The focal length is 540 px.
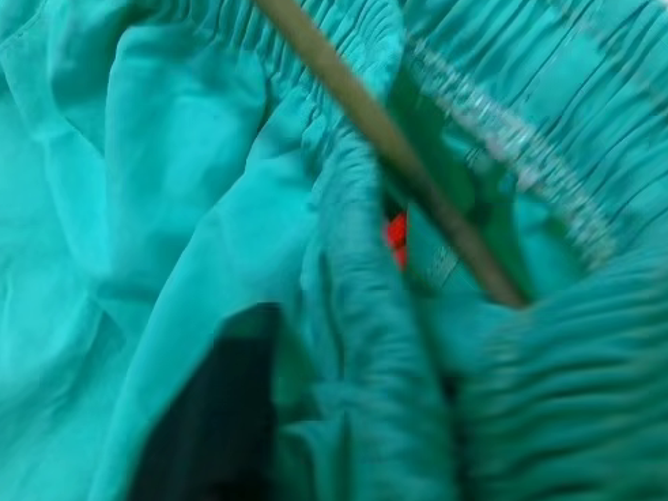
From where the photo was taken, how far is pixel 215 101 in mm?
112

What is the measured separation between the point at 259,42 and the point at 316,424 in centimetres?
8.0

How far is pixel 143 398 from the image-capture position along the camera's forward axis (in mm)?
89

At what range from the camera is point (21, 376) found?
10.0 cm

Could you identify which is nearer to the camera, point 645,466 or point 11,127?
point 645,466

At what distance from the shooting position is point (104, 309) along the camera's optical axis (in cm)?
10.6

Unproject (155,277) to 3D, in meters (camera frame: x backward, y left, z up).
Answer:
(-0.102, 0.035, -0.005)

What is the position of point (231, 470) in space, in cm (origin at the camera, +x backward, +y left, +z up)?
(-6.1, 1.2, -2.6)

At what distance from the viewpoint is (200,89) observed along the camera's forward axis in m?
0.11

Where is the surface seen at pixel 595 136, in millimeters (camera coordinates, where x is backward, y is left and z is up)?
(-94, -44, 19)

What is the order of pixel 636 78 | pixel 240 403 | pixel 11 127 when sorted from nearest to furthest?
pixel 240 403
pixel 636 78
pixel 11 127

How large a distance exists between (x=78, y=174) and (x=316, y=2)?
0.202 feet

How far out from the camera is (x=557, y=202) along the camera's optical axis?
0.10 m

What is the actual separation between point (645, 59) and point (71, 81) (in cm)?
11.0

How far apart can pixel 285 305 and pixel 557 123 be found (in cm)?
5.6

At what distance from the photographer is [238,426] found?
6.5 centimetres

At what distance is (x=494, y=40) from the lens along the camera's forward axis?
97 mm

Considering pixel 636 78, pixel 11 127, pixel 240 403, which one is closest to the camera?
pixel 240 403

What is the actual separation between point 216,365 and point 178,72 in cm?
7.0

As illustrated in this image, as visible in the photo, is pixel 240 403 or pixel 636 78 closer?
pixel 240 403

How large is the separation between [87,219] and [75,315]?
0.02 metres

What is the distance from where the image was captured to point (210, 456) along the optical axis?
0.06 m
